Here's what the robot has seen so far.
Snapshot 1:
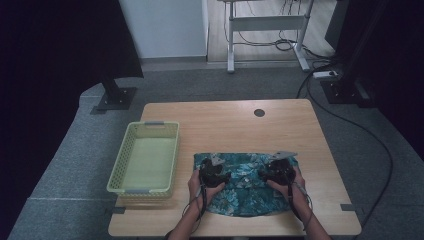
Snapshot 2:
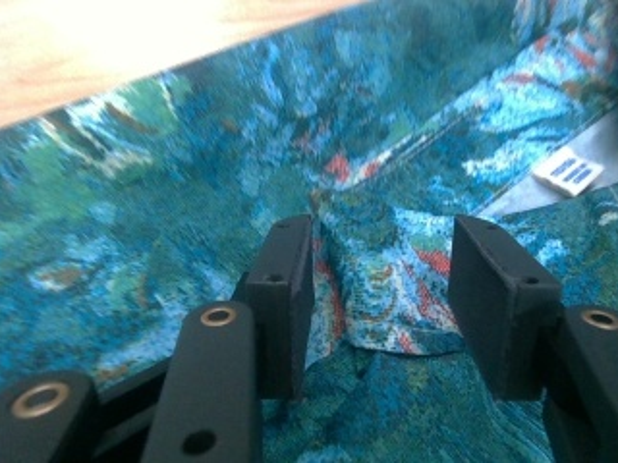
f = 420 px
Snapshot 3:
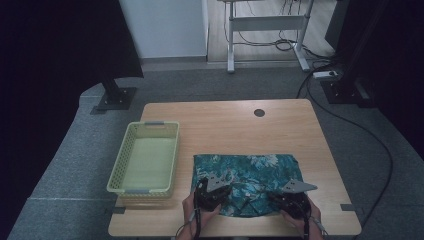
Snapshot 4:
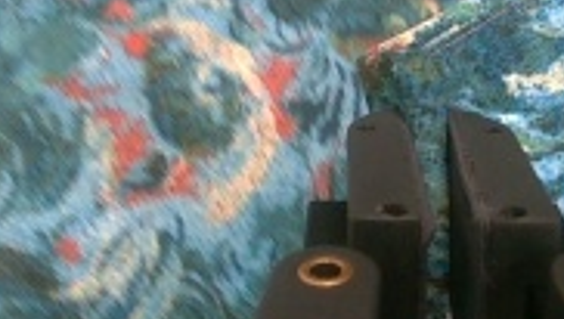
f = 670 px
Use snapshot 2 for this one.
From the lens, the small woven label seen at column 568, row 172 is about 124 mm away.
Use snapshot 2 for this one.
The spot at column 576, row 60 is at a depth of 140 mm.
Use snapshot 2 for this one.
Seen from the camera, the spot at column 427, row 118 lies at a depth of 130 mm.
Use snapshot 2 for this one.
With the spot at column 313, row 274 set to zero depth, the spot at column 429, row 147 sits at 29 mm.
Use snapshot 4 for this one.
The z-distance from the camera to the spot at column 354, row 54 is 176 mm.
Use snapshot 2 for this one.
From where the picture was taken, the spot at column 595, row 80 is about 139 mm away.
